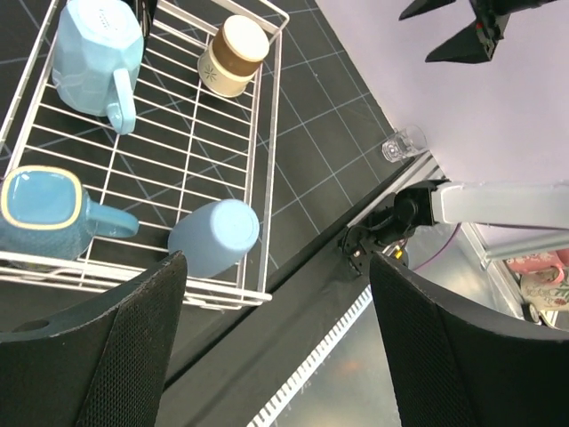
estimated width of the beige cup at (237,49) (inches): 2.6
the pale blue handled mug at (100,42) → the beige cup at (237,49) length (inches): 6.7
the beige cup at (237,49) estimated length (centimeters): 10.6
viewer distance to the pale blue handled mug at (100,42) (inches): 12.2
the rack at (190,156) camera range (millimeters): 497
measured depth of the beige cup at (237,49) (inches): 17.0
